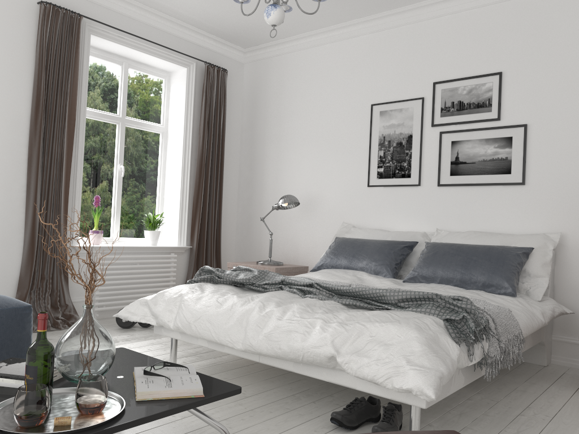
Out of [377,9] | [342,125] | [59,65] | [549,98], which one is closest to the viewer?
[549,98]

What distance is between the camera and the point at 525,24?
4050mm

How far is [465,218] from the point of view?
4275 mm

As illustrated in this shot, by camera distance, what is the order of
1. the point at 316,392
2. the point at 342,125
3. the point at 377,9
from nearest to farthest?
the point at 316,392
the point at 377,9
the point at 342,125

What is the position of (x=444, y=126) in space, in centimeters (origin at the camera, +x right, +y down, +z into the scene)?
(137, -80, 443)

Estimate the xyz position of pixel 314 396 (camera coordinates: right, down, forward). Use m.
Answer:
(0.14, 0.99, 2.76)

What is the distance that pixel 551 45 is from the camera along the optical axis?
3.92 meters

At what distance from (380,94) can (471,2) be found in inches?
43.1

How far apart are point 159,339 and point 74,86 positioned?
2300 millimetres

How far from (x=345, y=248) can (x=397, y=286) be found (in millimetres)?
773

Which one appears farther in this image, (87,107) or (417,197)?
(87,107)

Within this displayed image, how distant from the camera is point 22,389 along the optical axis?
1478 mm

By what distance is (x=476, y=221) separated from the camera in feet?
13.8

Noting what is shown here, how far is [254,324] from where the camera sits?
261 centimetres

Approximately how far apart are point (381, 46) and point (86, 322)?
4.01 metres

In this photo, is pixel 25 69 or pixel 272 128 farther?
pixel 272 128

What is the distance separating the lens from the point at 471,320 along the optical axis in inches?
89.1

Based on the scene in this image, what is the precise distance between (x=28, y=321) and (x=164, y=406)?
6.27 feet

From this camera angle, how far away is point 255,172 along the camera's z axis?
19.2 feet

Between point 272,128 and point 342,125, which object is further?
point 272,128

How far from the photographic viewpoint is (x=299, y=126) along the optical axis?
5.47m

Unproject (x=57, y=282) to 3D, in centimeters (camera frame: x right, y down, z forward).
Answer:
(-196, 55, 424)

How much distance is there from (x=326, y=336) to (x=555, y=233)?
2381 millimetres
